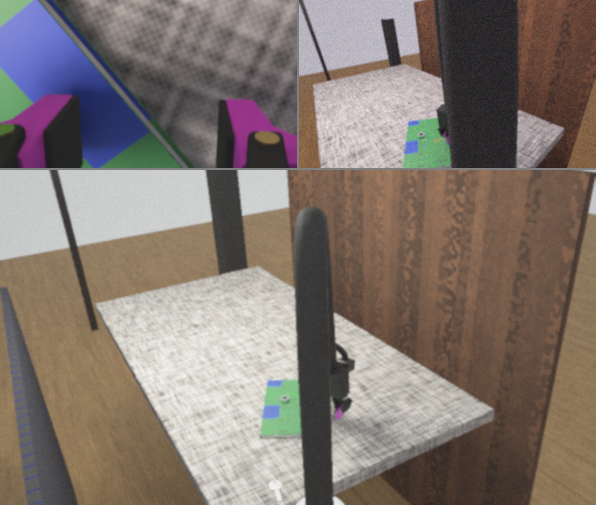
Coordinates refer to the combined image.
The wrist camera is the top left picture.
- Quick one: depth of the spot at <141, 76>?
- 0.106 meters
- So how far is the spot at <42, 27> from the spot at <13, 95>?
- 0.022 meters
- Estimate depth: the spot at <163, 65>.
- 0.104 meters
- Please tell me the depth of the spot at <275, 41> as seen from the camera.
- 0.099 meters
- Estimate the distance from the camera to the spot at <12, 54>.
- 0.097 meters
